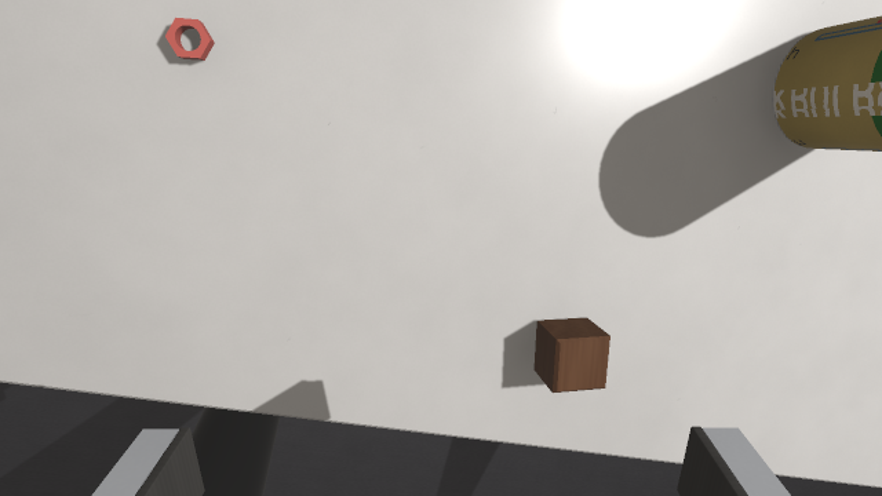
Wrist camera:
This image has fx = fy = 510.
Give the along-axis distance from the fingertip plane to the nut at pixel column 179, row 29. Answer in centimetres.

Estimated 10.9 centimetres.

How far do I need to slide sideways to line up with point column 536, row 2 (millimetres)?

Best guess: 39 millimetres right.

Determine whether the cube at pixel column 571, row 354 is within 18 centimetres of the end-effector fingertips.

Yes.

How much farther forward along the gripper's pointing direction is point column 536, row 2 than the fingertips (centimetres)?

Point column 536, row 2: 14.0 centimetres.

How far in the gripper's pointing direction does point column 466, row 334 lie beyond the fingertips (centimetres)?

11.5 centimetres.

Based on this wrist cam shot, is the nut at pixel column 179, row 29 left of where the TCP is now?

Yes.

